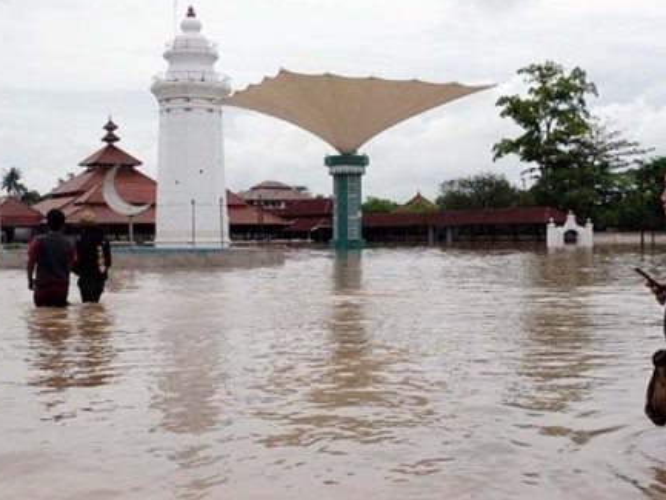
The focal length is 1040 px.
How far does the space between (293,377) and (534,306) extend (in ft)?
20.8

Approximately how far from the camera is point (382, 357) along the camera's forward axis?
304 inches

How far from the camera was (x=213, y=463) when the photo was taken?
429cm

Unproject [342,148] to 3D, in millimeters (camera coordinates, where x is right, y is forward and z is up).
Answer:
(430, 48160, 4698)

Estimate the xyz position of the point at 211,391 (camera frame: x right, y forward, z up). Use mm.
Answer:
(-720, 6200, -840)

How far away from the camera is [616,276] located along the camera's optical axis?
20.1m

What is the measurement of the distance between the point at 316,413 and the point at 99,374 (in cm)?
209

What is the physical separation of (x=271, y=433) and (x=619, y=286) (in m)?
12.4

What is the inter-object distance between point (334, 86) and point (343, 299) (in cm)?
3090

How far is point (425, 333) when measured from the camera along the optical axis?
9535mm

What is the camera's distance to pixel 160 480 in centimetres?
402

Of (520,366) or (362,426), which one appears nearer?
(362,426)

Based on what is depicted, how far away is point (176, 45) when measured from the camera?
34.2 m

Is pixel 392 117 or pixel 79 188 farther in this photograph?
pixel 79 188

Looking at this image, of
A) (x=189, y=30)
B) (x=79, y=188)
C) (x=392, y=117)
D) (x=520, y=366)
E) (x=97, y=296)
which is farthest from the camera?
(x=79, y=188)

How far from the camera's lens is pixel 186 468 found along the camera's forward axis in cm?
422

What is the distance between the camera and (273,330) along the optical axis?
10.0 meters

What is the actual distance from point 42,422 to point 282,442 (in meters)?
1.34

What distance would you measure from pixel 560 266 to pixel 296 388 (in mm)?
19824

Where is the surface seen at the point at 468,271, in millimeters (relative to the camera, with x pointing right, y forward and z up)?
(3036, 23266, -483)

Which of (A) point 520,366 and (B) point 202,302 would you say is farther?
(B) point 202,302

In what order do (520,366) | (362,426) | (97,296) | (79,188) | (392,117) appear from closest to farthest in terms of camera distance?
(362,426) → (520,366) → (97,296) → (392,117) → (79,188)

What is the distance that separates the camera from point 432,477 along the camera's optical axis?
4.00 metres
